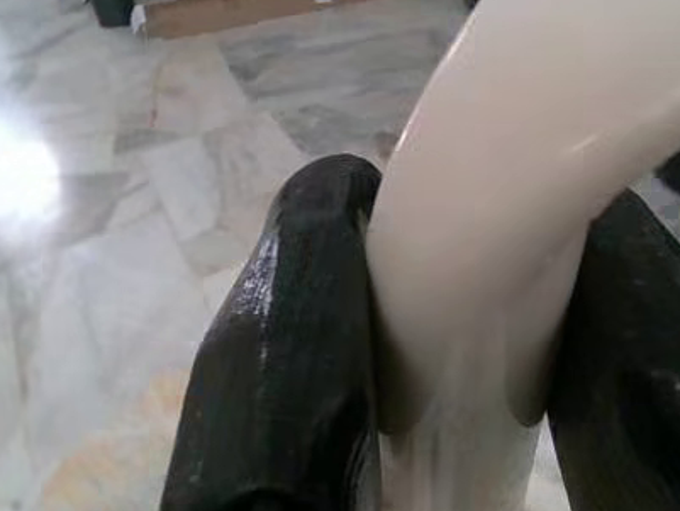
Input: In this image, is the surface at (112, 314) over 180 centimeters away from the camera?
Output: No.
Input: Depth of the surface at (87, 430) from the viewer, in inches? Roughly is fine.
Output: Approx. 40 inches.
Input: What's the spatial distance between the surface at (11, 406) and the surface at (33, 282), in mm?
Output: Approx. 278 millimeters.
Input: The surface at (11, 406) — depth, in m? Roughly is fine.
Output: Approx. 1.07 meters.
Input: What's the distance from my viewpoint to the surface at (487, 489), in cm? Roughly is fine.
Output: Approx. 9 centimeters.
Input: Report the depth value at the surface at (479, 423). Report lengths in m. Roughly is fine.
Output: Approx. 0.08 meters.
